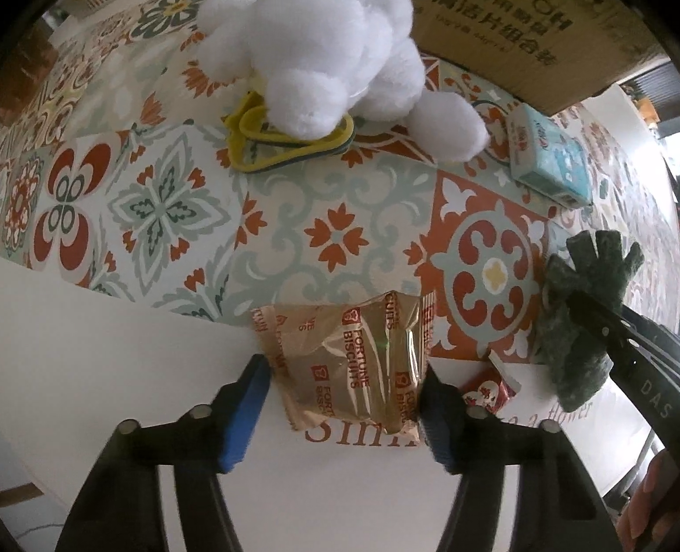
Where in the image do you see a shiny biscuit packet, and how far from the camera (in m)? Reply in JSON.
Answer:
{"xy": [355, 362], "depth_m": 0.089}

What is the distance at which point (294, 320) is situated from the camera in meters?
0.10

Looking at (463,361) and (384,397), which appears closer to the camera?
(384,397)

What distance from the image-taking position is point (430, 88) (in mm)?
135

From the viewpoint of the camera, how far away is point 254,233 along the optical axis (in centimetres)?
12.0

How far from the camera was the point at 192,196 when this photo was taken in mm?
116

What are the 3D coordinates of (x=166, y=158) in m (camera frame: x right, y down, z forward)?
(-0.093, -0.065, 0.114)

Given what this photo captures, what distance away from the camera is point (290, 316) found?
10.5cm

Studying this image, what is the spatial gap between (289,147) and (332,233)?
0.05 meters

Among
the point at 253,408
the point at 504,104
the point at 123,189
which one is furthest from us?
the point at 504,104

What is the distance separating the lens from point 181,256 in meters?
0.12

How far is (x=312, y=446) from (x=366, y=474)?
0.04 meters

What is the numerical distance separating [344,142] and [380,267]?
2.34 inches

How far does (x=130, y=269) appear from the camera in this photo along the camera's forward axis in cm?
11.1

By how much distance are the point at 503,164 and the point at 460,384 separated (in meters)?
0.14

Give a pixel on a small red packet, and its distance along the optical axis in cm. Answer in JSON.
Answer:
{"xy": [487, 388], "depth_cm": 11.8}

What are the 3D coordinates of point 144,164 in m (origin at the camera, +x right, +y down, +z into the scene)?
(-0.108, -0.064, 0.112)

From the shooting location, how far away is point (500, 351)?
5.39 inches

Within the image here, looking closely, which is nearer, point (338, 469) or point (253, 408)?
point (253, 408)

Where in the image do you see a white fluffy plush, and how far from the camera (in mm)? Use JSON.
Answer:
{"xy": [337, 59], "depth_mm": 55}
